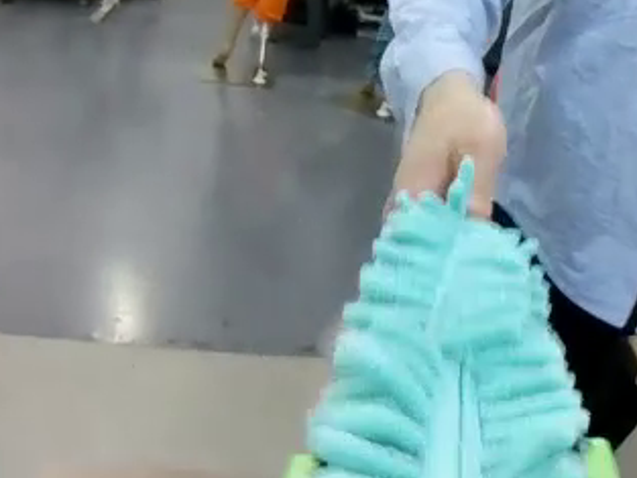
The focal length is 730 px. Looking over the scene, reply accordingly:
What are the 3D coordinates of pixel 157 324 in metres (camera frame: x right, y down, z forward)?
(-0.445, 0.229, 1.979)

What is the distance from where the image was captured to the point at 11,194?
2443 mm

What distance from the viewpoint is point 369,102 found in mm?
3474

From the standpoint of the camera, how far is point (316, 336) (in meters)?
2.025

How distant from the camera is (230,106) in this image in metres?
3.248

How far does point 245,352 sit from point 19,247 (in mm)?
844

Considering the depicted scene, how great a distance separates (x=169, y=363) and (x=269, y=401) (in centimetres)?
28.7

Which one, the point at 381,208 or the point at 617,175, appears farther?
the point at 381,208

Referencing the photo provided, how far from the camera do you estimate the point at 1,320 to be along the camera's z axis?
190.4 cm

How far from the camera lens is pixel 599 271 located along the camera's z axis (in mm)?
730

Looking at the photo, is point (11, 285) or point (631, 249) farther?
point (11, 285)

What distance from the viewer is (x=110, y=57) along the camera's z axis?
11.911ft

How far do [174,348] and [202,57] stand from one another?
7.302ft

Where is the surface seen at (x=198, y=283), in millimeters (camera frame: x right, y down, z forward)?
(-359, 129, 2158)

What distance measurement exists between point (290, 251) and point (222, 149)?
2.397 ft

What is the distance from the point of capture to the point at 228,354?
1898 mm

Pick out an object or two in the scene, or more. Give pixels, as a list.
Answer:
- fluffy turquoise microfibre duster [444, 460]

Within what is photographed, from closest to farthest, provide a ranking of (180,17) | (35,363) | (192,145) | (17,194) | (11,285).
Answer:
1. (35,363)
2. (11,285)
3. (17,194)
4. (192,145)
5. (180,17)
